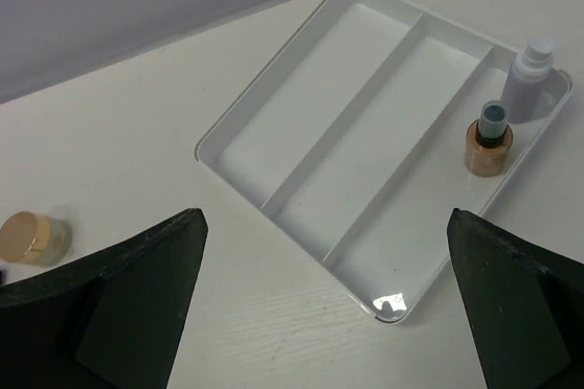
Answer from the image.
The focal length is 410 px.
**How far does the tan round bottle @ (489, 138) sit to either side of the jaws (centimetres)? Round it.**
13cm to the right, approximately.

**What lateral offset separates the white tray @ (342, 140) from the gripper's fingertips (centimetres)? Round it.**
2cm to the right, more or less.

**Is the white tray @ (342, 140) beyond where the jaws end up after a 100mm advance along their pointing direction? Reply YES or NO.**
YES

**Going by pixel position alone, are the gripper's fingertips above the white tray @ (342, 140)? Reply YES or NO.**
NO.

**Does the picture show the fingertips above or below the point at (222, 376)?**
In the picture, the fingertips are above the point at (222, 376).

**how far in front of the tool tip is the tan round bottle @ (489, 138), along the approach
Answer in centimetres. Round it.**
The tan round bottle @ (489, 138) is 14cm ahead.

